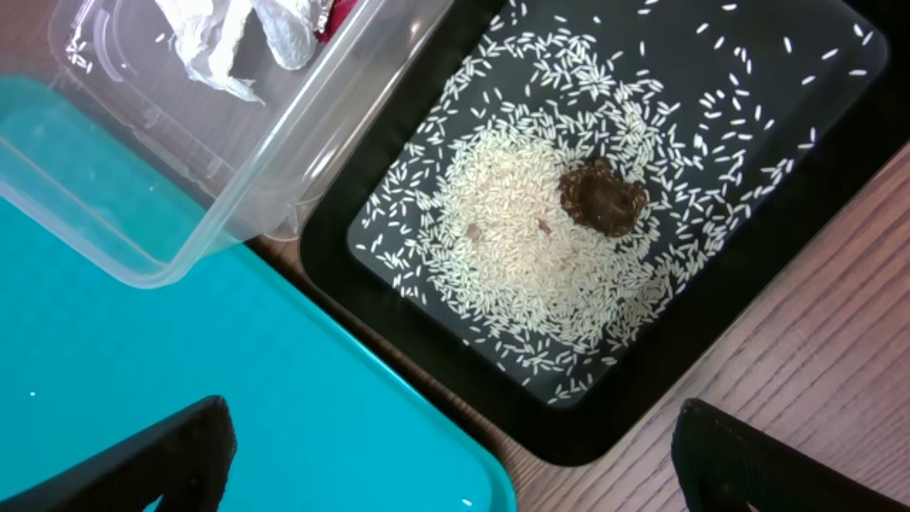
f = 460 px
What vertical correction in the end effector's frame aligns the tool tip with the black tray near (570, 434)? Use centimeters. down: 12.9 centimeters
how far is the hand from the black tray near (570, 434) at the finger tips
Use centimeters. 19.0 centimeters
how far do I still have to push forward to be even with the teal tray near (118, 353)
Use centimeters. 17.0 centimeters
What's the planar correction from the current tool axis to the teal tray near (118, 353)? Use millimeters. left: 217 millimeters and down: 111 millimeters
